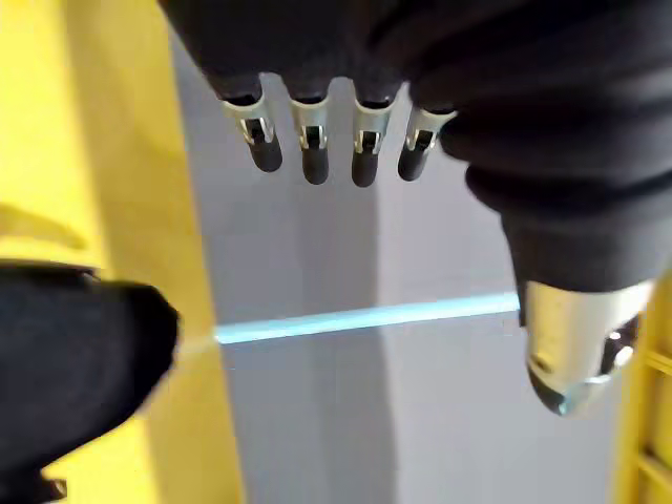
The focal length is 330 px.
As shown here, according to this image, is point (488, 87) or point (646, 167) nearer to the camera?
point (488, 87)

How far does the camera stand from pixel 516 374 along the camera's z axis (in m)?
0.76

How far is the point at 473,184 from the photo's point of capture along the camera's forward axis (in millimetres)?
101

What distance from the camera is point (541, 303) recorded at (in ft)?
0.36

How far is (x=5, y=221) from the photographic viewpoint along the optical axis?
0.769 feet

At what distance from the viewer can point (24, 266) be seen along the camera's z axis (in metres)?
0.21

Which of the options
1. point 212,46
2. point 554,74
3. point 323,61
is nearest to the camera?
point 554,74

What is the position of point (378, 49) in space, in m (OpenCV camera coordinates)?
(0.007, -0.044, 0.066)

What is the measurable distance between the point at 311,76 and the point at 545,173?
0.07 m

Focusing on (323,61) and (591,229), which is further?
(323,61)

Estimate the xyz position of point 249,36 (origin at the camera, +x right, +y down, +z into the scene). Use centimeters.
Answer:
(-2.2, -5.6, 7.9)

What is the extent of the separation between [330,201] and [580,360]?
2.041 feet

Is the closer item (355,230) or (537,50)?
(537,50)

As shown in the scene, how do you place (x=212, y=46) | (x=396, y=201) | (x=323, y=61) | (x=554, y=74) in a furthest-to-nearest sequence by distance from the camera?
(x=396, y=201)
(x=323, y=61)
(x=212, y=46)
(x=554, y=74)

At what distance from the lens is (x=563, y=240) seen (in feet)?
0.29

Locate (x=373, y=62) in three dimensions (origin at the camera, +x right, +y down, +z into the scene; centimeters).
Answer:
(0.7, -4.5, 7.1)

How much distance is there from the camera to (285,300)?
76.8 cm

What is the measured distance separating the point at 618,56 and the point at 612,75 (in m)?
0.02

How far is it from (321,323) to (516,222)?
0.69 m

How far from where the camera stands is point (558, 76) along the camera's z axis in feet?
0.20

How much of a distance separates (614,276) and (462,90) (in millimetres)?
66

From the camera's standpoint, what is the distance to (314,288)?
2.496 ft
